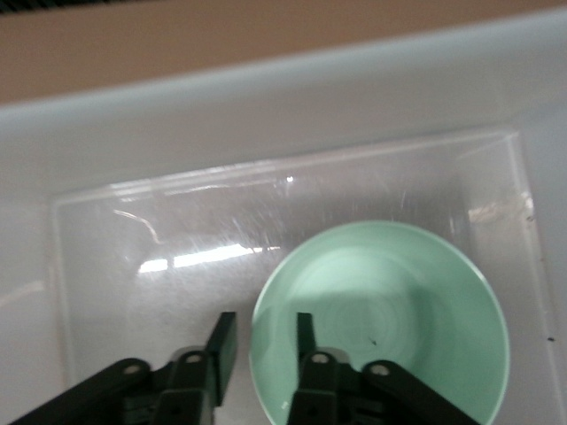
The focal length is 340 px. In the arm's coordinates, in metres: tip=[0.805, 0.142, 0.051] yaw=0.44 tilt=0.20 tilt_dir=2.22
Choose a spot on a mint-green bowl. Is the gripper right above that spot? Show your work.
Mint-green bowl: pixel (399, 319)
Where the gripper would land: (268, 337)
Error right in the image ≈ 0.076 m
Error up in the image ≈ 0.003 m
Image right, in the arm's axes = (cos(yaw), sin(yaw)) = (cos(0.44), sin(0.44)) = (0.905, 0.426)
Image up, in the arm's axes = (-sin(yaw), cos(yaw)) = (-0.426, 0.905)
Move = error right × image right + error up × image up = 0.076 × (0.905, 0.426) + 0.003 × (-0.426, 0.905) = (0.068, 0.035) m
New position = tip + move = (0.805, 0.142) + (0.068, 0.035) = (0.873, 0.177) m
Distance to move = √(0.068² + 0.035²) = 0.076 m
Lined up (within 0.02 m)? 0.076 ≥ 0.02, so no
